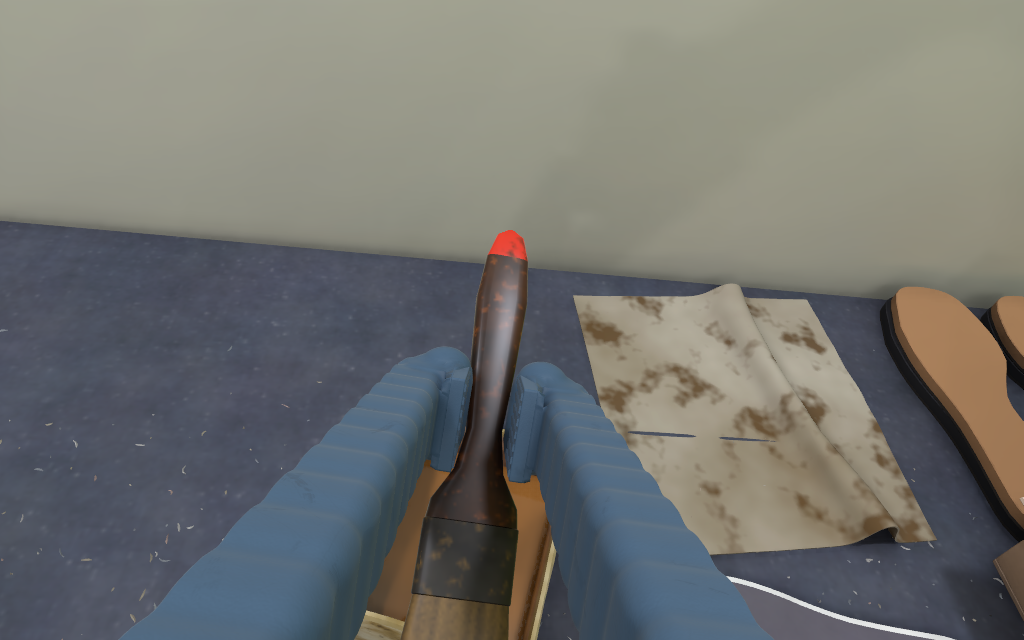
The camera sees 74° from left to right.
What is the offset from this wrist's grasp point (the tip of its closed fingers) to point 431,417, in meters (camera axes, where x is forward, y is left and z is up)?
(-0.046, 0.019, 0.004)

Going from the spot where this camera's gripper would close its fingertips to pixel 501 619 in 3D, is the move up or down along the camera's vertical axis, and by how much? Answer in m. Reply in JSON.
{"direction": "down", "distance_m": 0.080}

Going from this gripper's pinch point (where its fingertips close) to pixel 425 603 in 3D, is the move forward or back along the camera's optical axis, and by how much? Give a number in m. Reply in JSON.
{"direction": "back", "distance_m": 0.028}

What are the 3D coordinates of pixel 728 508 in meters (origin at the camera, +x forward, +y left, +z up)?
(0.473, -0.150, -0.131)

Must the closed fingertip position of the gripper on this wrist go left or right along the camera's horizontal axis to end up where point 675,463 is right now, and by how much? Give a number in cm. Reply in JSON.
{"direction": "right", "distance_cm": 12.8}

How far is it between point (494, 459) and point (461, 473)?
1.6 cm

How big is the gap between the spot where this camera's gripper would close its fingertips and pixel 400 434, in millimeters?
111

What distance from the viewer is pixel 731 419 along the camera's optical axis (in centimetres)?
52.8

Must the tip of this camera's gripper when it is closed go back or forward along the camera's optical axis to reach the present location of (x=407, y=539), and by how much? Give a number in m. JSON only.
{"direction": "forward", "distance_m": 0.106}

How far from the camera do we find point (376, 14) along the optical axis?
0.471 metres

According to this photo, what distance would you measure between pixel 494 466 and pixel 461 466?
0.047 feet

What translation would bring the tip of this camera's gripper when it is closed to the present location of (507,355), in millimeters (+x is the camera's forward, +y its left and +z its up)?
(17, -8, 24)

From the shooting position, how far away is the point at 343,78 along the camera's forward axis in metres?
0.504

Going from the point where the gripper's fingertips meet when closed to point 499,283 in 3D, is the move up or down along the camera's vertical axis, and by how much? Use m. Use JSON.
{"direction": "up", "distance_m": 0.058}

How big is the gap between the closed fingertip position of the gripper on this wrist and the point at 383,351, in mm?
245

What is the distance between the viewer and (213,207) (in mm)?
587

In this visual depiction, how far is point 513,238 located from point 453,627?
0.180 m

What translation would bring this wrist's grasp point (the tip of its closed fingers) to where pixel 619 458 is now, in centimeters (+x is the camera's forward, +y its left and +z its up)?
(-10.1, -4.2, 0.0)

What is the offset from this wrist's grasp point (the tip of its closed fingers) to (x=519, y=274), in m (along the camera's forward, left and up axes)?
(0.035, -0.014, 0.062)

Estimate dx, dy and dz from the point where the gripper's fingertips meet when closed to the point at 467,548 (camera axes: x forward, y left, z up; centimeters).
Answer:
(-1.8, 0.8, -5.4)
